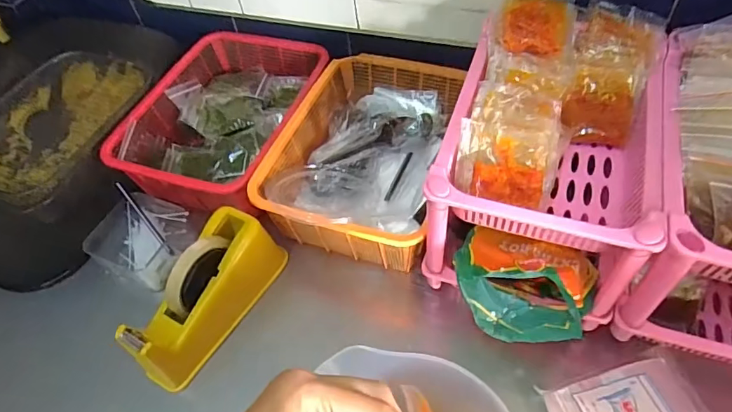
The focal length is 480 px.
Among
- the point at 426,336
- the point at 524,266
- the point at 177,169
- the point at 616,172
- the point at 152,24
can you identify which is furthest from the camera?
the point at 152,24

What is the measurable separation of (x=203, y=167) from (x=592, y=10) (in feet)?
1.82

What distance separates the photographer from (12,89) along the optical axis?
757 mm

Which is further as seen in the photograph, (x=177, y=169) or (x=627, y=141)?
(x=177, y=169)

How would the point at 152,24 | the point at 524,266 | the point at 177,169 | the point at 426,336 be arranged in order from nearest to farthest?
the point at 524,266, the point at 426,336, the point at 177,169, the point at 152,24

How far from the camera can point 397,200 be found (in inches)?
24.92

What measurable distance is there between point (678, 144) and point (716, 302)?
0.21 metres

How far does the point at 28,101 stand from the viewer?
77.3 cm

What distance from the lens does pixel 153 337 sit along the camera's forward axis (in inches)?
19.61

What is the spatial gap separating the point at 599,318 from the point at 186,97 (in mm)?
645

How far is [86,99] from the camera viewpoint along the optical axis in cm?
79.7

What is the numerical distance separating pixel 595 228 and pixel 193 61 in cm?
63.9

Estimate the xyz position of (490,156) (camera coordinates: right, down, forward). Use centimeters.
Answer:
(11.9, -4.7, 46.0)

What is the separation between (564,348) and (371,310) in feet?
0.78

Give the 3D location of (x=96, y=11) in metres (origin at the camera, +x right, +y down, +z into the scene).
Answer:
(-0.535, -0.386, 0.955)

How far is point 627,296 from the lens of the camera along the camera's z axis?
475 millimetres

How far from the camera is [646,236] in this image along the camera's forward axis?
15.11 inches

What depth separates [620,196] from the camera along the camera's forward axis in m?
0.48

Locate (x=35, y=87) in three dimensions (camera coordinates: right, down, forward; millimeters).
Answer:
(-535, -192, 778)

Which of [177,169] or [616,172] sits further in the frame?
[177,169]

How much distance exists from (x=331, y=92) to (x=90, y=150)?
0.34 metres

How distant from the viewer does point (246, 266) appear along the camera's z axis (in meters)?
0.55

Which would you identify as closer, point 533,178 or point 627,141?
point 533,178
